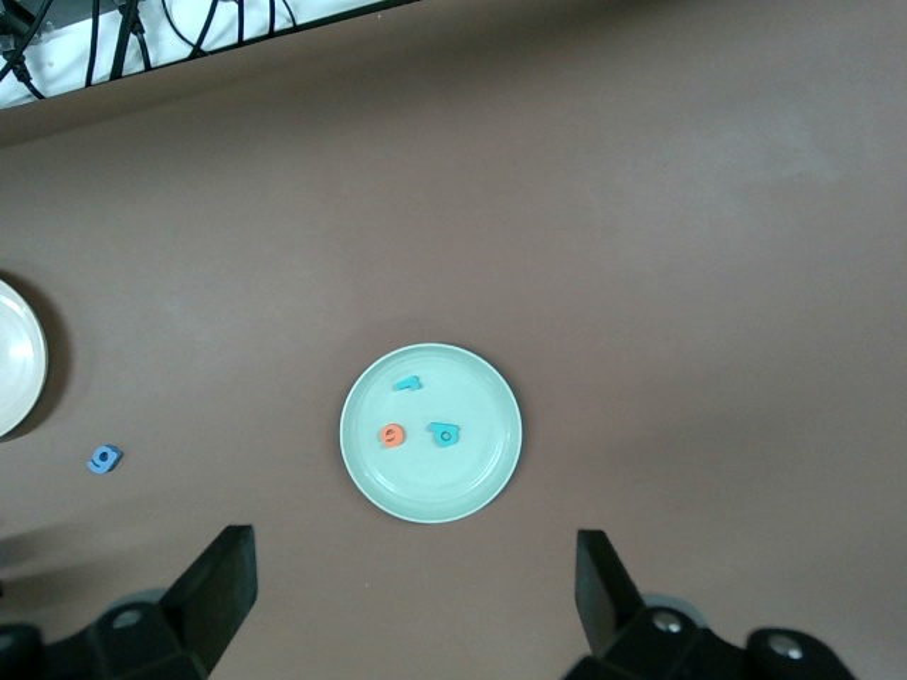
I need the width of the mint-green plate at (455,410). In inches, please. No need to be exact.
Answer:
8
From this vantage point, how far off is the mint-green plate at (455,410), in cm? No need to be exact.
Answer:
62
